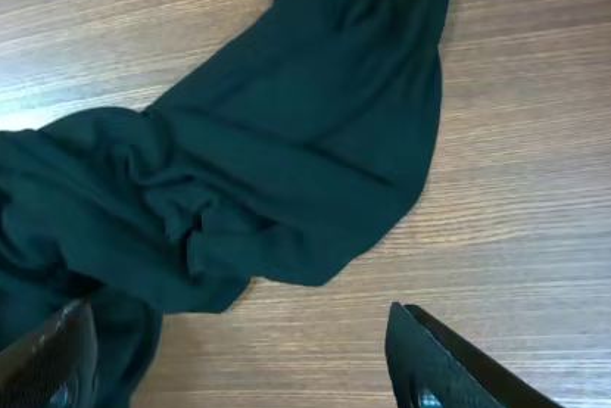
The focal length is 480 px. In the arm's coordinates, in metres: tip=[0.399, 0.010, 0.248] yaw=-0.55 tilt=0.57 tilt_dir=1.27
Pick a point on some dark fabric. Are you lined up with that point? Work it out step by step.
Dark fabric: pixel (130, 208)
Where the gripper would land: (306, 240)
Error right in the image: about -0.127 m
Error up in the image: about 0.022 m
Image right, in the arm's axes = (cos(yaw), sin(yaw)) = (cos(-0.55), sin(-0.55)) = (0.853, -0.523)
Image up, in the arm's axes = (-sin(yaw), cos(yaw)) = (0.523, 0.853)
Move = error right * image right + error up * image up = -0.127 * (0.853, -0.523) + 0.022 * (0.523, 0.853) = (-0.097, 0.085) m
Target = tip + move = (0.399, 0.010) + (-0.097, 0.085) = (0.302, 0.095) m
Distance to move = sqrt((-0.097)^2 + 0.085^2) = 0.129 m
Lined up (within 0.02 m)? 0.129 >= 0.02, so no
